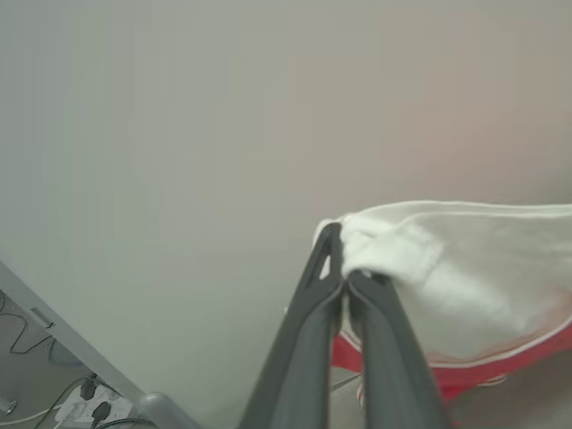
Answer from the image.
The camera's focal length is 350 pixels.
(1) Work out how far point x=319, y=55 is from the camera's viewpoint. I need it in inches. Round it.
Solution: About 12 in.
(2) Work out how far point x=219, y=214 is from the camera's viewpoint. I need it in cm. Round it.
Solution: About 38 cm.
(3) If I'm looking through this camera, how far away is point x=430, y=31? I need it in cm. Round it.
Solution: About 29 cm.
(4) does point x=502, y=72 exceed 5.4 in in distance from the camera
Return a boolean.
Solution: True
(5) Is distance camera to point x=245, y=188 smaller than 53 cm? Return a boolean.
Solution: True
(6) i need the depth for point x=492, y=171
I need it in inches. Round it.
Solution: About 15 in.
